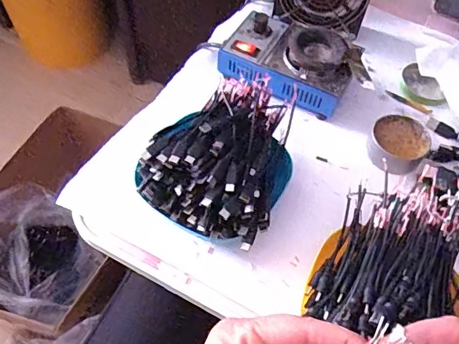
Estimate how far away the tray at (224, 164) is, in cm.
45.6
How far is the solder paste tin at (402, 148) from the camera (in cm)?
51.1
